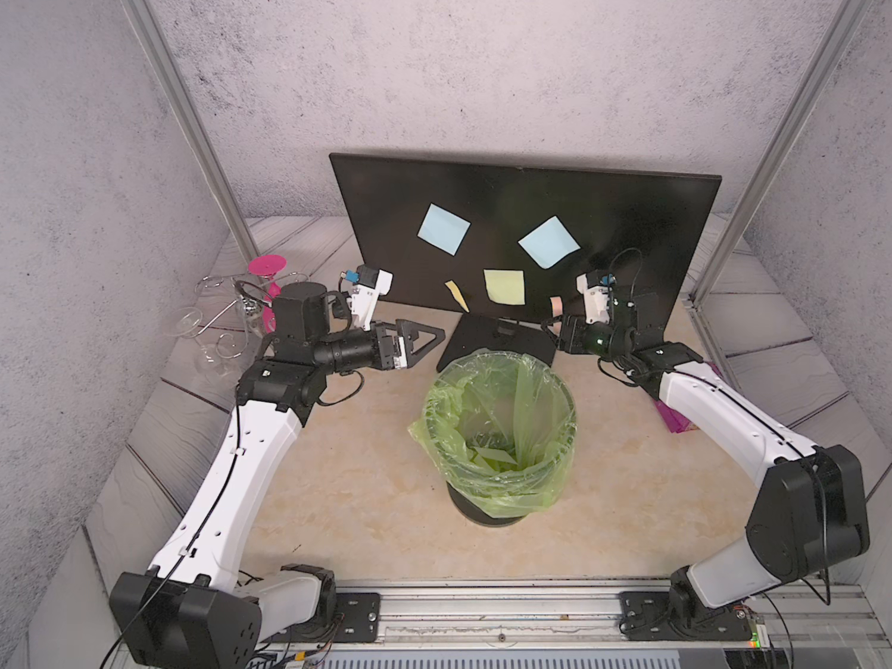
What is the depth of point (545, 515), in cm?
85.9
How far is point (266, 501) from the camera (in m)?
0.429
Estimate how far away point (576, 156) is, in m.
0.966
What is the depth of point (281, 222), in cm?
108.9
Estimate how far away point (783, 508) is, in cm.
43.5
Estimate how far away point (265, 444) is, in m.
0.465
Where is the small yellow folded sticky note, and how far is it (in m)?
(453, 288), 0.920 m
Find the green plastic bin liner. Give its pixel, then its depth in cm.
(500, 427), 87.5 cm
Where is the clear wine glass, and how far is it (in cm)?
(228, 345), 77.9 cm
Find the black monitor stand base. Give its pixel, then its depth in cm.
(476, 333), 114.1 cm
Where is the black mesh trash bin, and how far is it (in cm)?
(487, 521), 85.0 cm
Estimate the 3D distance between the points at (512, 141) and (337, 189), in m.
0.380
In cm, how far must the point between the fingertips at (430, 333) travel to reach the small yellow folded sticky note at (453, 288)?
25.0
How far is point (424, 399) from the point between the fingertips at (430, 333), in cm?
11.1
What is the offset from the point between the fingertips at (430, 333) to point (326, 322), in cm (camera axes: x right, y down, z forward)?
-12.6, -1.5, -11.3
